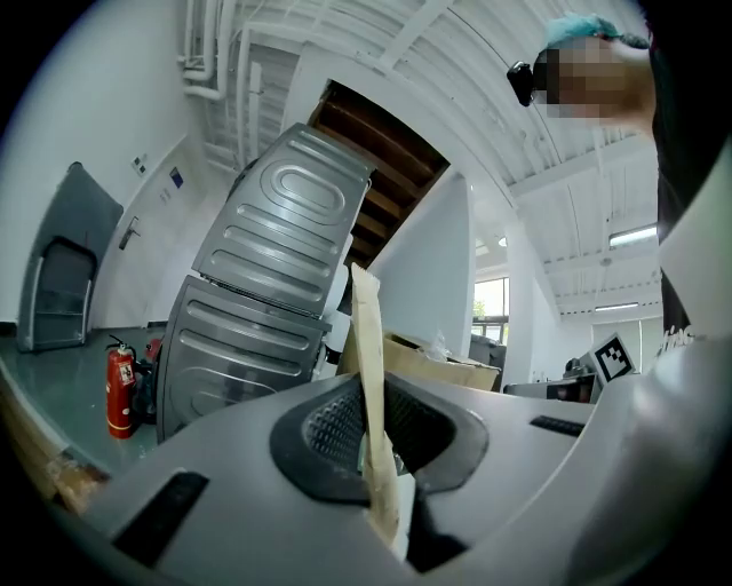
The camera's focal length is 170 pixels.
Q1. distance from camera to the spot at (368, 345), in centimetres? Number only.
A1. 10

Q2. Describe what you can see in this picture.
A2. A gripper holds a thin, pale tan strip upright in a white-walled room with two stacked grey appliance-like units, a red fire extinguisher, a wooden staircase and a person at the upper right.

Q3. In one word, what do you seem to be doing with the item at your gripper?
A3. Holding

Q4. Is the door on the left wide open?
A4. No, it's closed.

